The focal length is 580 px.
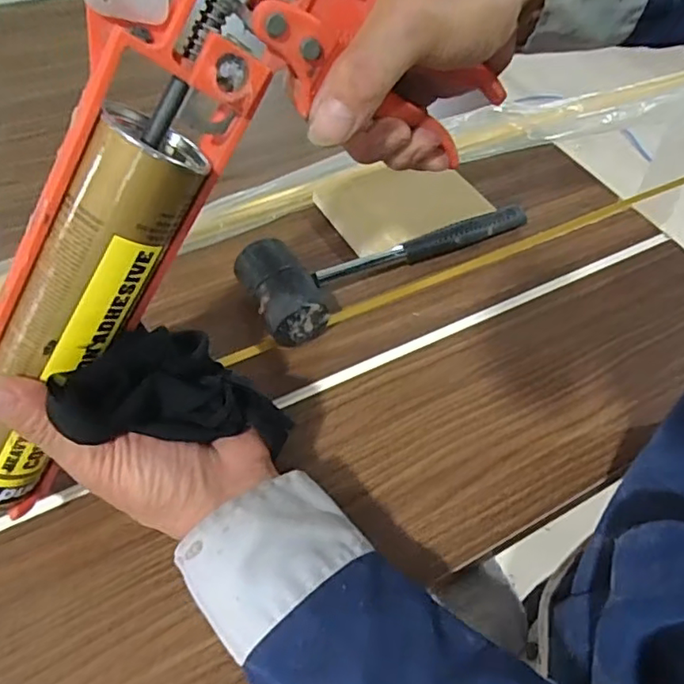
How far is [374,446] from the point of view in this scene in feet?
1.283

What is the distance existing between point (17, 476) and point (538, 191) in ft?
1.632

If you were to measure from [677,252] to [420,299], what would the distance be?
242 millimetres

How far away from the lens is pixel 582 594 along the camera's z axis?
33.6 centimetres

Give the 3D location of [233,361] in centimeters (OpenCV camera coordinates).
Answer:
(-8.0, 1.4, 42.5)

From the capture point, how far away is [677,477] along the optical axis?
11.58 inches

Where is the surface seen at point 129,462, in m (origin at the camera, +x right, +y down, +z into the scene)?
(-0.099, 0.056, 0.269)

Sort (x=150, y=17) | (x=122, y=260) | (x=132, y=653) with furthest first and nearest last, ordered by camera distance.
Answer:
(x=132, y=653) > (x=122, y=260) > (x=150, y=17)

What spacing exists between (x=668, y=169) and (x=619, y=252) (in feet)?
1.451

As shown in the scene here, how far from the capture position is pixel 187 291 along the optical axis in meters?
0.464

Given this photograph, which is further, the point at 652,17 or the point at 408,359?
the point at 408,359

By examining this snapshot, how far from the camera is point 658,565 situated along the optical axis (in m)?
0.250

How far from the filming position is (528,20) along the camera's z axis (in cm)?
26.8

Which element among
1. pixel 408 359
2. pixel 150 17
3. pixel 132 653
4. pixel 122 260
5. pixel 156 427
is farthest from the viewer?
pixel 408 359

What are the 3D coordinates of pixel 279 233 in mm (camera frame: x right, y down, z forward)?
(-55, -95, 507)

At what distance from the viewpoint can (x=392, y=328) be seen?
454 millimetres

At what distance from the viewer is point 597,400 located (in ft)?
1.387

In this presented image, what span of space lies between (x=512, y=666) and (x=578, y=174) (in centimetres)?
48.2

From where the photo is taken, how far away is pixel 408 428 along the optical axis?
1.316 ft

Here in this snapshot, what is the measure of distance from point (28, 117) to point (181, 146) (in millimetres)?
418

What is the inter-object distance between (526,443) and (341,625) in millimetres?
201

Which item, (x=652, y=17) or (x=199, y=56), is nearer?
(x=199, y=56)

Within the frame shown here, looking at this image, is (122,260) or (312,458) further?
(312,458)
